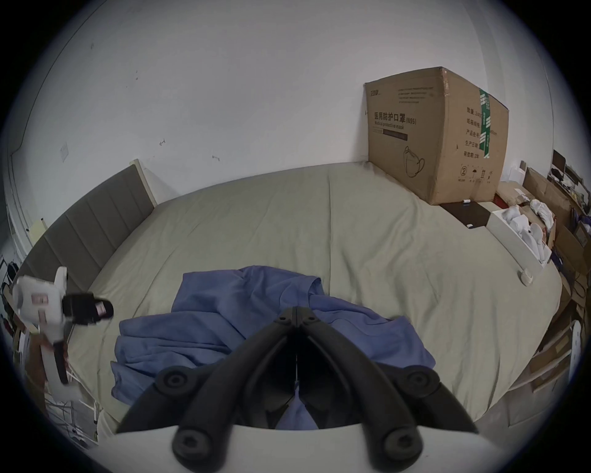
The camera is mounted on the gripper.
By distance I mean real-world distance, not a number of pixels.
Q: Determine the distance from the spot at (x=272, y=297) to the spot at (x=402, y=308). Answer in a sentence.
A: The segment joining the spot at (x=272, y=297) and the spot at (x=402, y=308) has a length of 9.6 inches.
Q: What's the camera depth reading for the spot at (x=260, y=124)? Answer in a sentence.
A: The distance between the lens and the spot at (x=260, y=124) is 32.4 inches.
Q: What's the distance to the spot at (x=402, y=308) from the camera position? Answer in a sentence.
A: Relative to the camera, the spot at (x=402, y=308) sits at a depth of 10.1 inches.
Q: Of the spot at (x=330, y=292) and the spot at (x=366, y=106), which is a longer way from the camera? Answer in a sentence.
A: Of the spot at (x=330, y=292) and the spot at (x=366, y=106), the one farther from the camera is the spot at (x=366, y=106).
